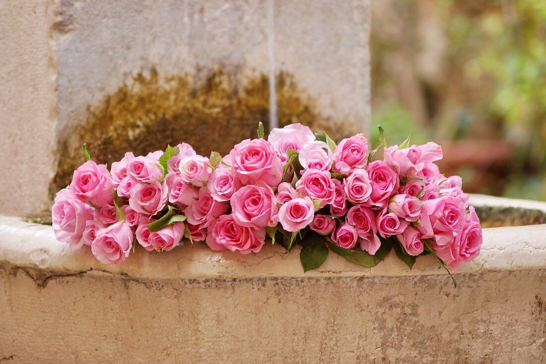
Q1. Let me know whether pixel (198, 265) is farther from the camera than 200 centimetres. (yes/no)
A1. no

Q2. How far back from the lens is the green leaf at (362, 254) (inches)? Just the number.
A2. 35.7

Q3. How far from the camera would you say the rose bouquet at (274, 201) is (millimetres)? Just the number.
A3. 883

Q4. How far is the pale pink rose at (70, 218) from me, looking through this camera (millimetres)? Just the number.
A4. 914

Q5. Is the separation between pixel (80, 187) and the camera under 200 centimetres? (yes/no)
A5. yes

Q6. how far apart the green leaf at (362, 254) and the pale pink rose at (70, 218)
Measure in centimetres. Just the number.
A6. 32.3

